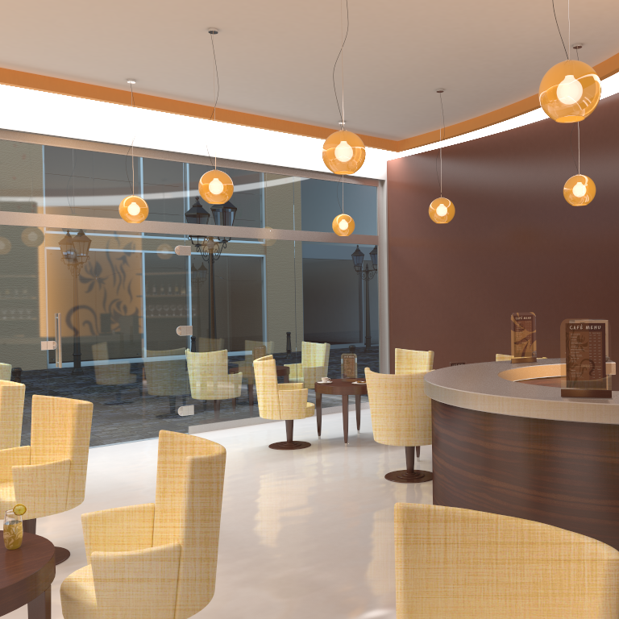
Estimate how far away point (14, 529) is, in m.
2.764
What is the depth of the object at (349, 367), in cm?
846.9
